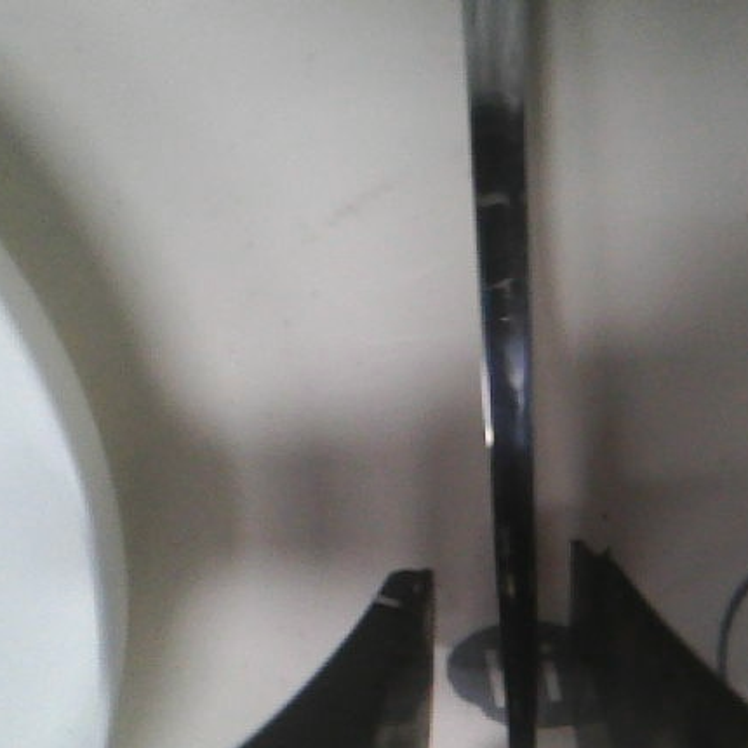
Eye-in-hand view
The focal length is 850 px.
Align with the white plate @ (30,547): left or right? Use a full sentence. In this image, the white plate @ (30,547) sits on the gripper's left.
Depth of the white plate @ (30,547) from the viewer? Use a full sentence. Looking through the camera, the white plate @ (30,547) is about 13.4cm away.
